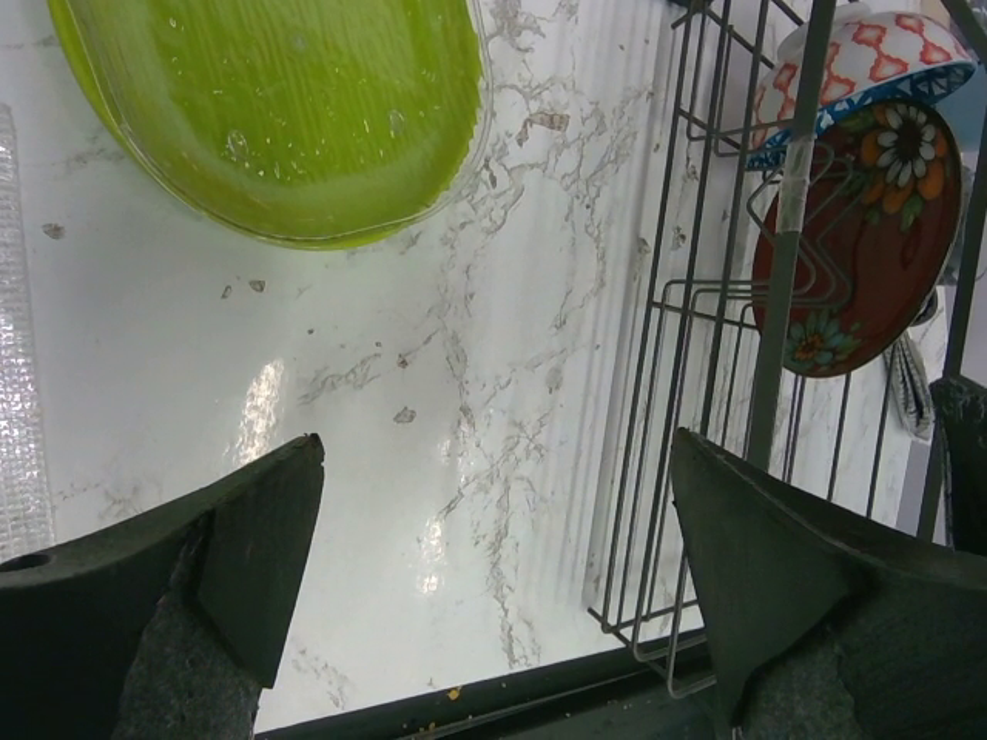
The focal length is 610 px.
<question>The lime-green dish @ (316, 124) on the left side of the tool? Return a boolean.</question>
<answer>True</answer>
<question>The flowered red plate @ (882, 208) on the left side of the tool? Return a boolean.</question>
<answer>False</answer>
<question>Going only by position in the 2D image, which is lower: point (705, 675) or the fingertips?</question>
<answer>Point (705, 675)</answer>
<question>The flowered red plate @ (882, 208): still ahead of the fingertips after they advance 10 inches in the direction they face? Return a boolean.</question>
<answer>False</answer>
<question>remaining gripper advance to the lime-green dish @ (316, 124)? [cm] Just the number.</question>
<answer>14.0</answer>
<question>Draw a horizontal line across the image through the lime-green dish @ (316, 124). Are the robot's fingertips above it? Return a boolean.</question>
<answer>False</answer>
